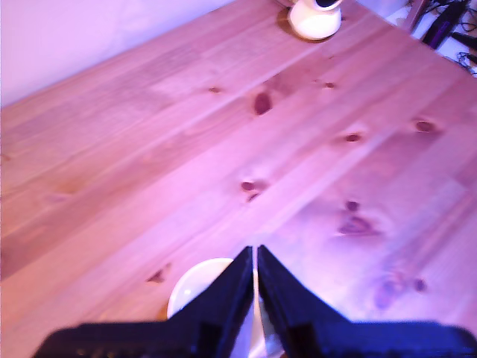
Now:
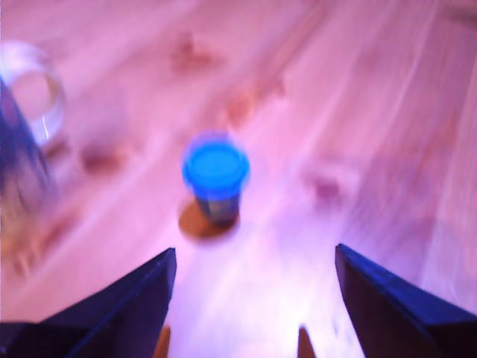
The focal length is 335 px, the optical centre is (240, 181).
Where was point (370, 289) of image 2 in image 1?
on the gripper
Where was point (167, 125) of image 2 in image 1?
[333, 286]
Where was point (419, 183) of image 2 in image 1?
out of view
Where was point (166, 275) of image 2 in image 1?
on the gripper
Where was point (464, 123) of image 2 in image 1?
out of view
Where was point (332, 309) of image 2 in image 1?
out of view
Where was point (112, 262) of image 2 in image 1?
out of view
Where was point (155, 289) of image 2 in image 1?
on the gripper
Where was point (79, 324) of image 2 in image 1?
on the gripper
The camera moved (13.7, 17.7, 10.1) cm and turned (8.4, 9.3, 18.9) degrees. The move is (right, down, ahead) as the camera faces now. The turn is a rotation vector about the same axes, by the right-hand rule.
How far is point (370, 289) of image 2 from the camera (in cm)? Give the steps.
Match in image 1: it moves with the camera, so can't triangulate
Depth ≈ 9.6 cm
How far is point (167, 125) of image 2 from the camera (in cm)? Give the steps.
Match in image 1: (333, 286)
Lens distortion: small
Without the rotation = (333, 286) rotated by (-8.4, -9.3, -18.9) degrees = (318, 308)
Shift in y = 308 - 125 = 183 px
Pixels from centre = 308 - 181 = 127 px
Depth = (focal length × move down - pixels from centre × move ahead) / shift = (335 × 17.7 - 127 × 10.1) / 183 = (5929.5 - 1282.7) / 183 = 4646.8 / 183 = 25.4 cm
